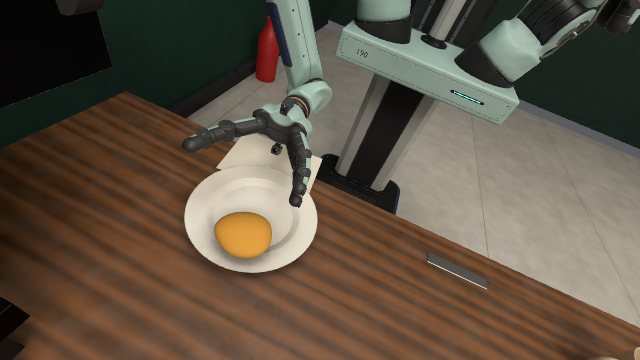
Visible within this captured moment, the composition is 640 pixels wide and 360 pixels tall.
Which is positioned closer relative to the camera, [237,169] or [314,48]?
[314,48]

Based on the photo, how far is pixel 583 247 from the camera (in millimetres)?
2031

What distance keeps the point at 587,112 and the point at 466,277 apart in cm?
472.2

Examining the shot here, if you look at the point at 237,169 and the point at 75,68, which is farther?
the point at 237,169

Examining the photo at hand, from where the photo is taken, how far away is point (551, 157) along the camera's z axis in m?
2.918

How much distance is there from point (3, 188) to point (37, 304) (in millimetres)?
242

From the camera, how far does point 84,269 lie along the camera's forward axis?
1.402 feet

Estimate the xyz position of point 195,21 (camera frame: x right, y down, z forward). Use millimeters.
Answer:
(-745, -949, 1651)

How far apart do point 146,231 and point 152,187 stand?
0.339ft

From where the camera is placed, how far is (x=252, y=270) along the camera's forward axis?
18.72 inches

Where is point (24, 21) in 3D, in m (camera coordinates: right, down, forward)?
(-0.273, -0.146, 0.255)

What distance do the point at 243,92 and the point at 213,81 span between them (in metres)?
0.250

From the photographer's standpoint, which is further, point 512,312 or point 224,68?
point 224,68

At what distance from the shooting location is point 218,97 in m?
2.124

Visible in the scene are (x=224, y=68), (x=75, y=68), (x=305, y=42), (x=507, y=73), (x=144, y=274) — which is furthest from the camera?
(x=224, y=68)

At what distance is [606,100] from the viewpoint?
141.95 inches

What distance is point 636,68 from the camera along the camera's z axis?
3.316 meters

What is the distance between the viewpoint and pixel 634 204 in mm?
2685

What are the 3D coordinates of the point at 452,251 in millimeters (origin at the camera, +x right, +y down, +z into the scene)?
(310, 167, 645)

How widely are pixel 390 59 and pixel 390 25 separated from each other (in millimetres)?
89

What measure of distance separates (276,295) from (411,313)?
25.4 cm

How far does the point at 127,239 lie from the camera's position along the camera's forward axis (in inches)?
18.67

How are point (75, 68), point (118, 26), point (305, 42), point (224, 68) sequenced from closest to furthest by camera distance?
point (75, 68), point (305, 42), point (118, 26), point (224, 68)
